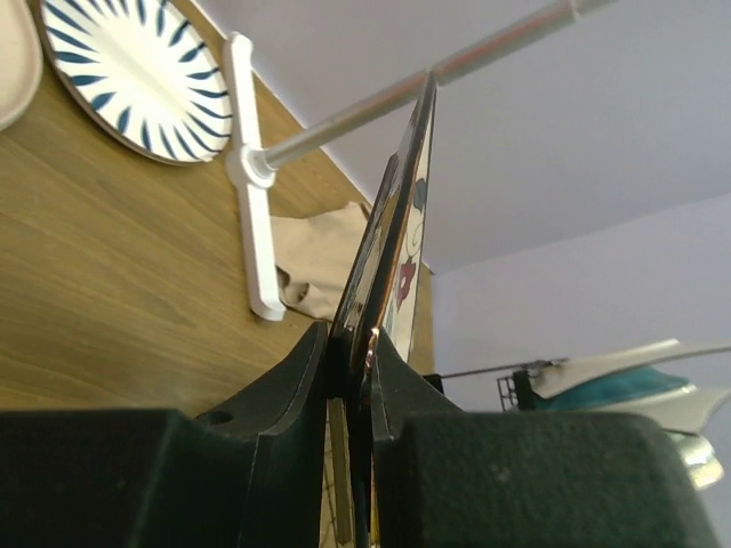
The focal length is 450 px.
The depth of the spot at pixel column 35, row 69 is 33.6 cm.
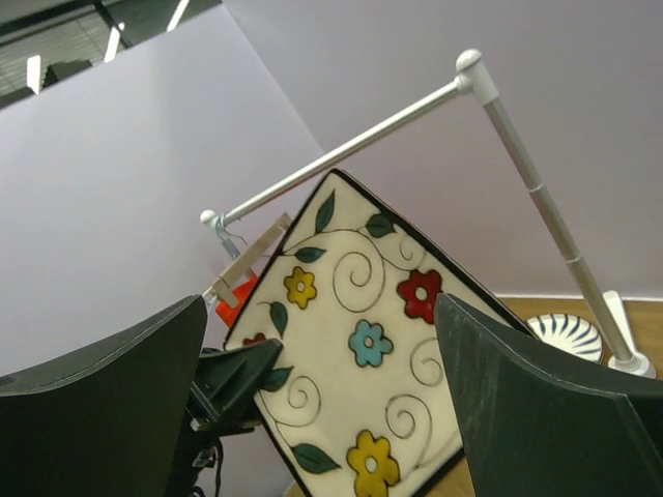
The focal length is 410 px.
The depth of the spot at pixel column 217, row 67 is 94.0 cm.
